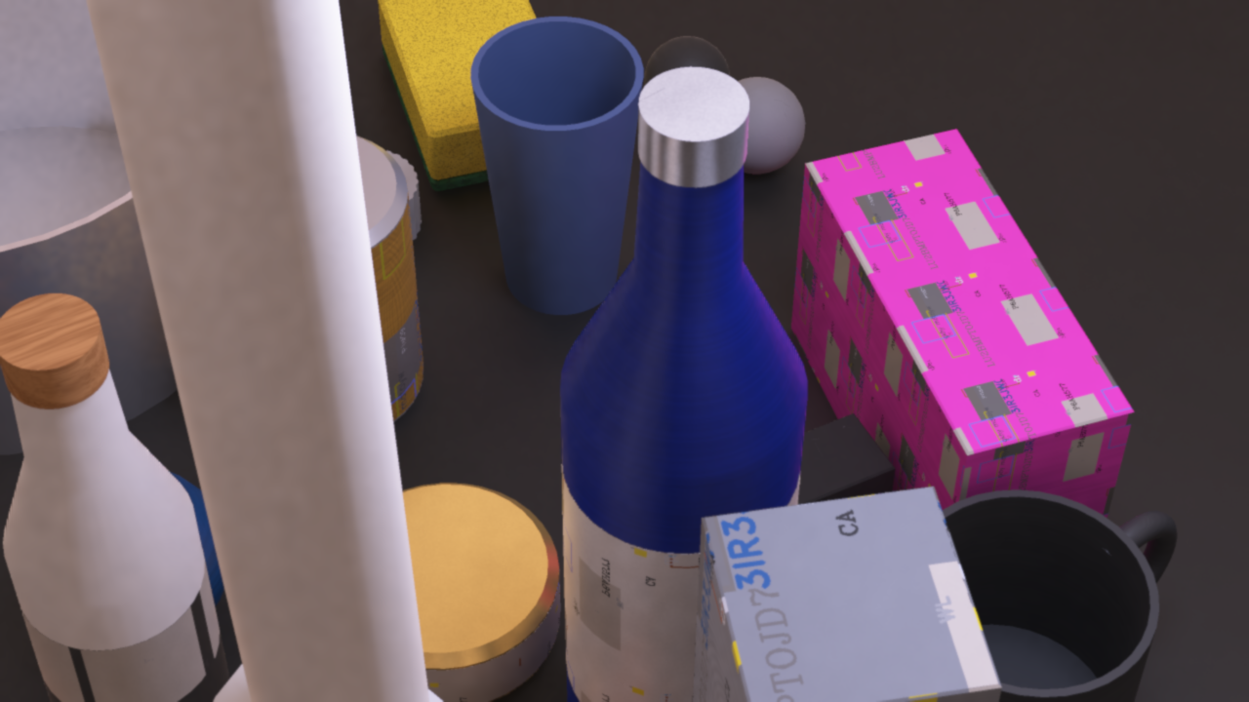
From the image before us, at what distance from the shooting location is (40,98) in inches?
41.32

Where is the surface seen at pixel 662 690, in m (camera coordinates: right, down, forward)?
(0.012, 0.113, 0.774)

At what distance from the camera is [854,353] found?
91.1 cm

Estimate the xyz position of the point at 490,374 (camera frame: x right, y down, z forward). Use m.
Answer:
(-0.056, 0.010, 0.967)

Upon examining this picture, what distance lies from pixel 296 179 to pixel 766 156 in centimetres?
56.8

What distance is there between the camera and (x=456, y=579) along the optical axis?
2.800ft

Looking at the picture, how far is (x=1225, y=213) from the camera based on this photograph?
3.392ft

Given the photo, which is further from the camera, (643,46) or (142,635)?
(643,46)

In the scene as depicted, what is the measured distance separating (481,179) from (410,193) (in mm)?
48

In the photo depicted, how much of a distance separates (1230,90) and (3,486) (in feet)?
1.903

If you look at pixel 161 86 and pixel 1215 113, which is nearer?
pixel 161 86

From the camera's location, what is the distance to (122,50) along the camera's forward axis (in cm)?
44.7

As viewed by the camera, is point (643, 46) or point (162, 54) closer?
point (162, 54)

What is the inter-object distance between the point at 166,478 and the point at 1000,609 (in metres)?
0.322

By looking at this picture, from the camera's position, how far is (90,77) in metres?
1.038

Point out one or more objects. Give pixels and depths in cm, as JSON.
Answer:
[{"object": "can", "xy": [480, 589], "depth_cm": 85.1}, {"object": "mug", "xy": [1062, 592], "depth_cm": 85.3}]

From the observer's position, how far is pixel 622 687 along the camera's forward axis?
781 mm

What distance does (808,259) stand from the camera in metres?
0.939
